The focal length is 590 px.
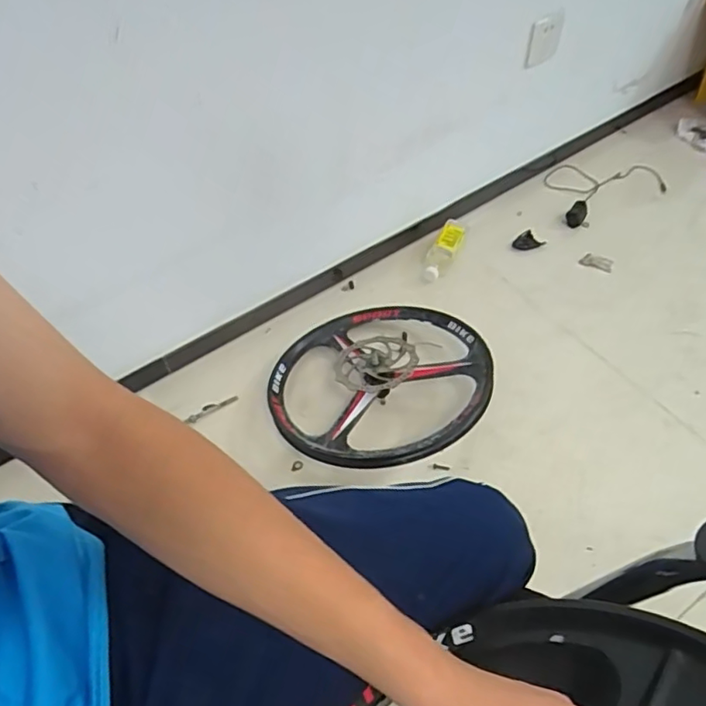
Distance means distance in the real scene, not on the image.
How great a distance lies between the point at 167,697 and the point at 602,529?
2.636 feet

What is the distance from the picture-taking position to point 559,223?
57.47 inches

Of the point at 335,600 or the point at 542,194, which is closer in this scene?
the point at 335,600

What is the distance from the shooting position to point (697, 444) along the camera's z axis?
1064mm

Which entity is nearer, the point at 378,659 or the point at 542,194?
the point at 378,659

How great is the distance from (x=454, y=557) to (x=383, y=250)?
1.047 meters

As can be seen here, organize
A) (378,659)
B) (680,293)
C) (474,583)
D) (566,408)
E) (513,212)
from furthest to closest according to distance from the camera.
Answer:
(513,212) > (680,293) > (566,408) > (474,583) > (378,659)

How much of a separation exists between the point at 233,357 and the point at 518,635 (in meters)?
1.000

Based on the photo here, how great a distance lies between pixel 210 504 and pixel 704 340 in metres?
1.232

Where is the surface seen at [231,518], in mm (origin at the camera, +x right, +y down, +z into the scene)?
(-67, 92, 314)

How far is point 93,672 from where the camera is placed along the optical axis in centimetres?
36.3

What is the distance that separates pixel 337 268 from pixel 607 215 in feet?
2.302

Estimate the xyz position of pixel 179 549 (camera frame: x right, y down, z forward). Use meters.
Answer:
(-0.098, 0.112, 0.321)

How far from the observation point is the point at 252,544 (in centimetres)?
31.2

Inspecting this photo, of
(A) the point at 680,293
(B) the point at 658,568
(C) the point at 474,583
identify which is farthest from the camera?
(A) the point at 680,293

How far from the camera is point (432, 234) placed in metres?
1.405

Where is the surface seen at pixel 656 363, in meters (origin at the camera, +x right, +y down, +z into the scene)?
(0.622, 0.028, 1.209)

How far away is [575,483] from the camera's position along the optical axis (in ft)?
3.365

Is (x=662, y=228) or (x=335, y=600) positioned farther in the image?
(x=662, y=228)

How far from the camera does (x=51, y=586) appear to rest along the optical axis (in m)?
0.369

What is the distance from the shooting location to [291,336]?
4.367 feet

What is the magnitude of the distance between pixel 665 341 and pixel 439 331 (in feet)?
1.595

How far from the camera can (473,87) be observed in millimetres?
1357
